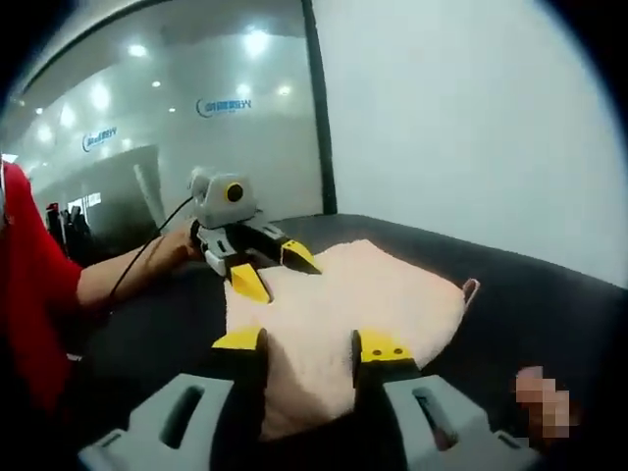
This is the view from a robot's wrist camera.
Determine whether the surface at (414,110) is located at a distance greater than 20 cm from the camera. Yes or no? Yes.
Is distance camera to the surface at (277,141) smaller than 54 cm? Yes or no? No.
Which is farther from the spot the photo was taken from, the surface at (287,230) or the surface at (302,323)? The surface at (287,230).
please estimate depth for the surface at (225,266)
Measure in cm. 19.1 cm.
Between the surface at (277,141) and the surface at (225,266), what's the distance in cm? 78.0 cm.
Depth to the surface at (287,247), please. Measure in cm. 23.3 cm.
camera to the surface at (172,265) distance pls
Measure in cm. 28.4 cm.
